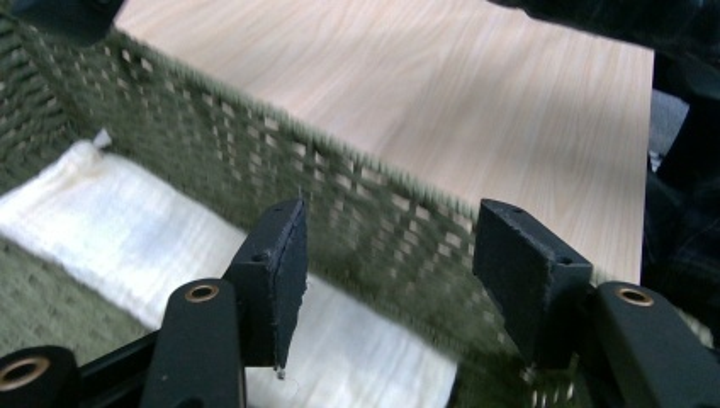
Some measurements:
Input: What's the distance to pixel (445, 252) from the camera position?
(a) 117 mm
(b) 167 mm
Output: (b) 167 mm
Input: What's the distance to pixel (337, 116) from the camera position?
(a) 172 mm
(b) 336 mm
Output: (b) 336 mm
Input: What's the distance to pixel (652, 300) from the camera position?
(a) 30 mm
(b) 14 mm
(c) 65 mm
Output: (c) 65 mm
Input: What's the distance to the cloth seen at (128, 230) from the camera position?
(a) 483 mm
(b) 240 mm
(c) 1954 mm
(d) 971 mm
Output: (b) 240 mm
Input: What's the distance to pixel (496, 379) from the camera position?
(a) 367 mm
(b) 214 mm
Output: (b) 214 mm
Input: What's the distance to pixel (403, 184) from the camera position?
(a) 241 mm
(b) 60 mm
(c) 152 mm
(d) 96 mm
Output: (c) 152 mm
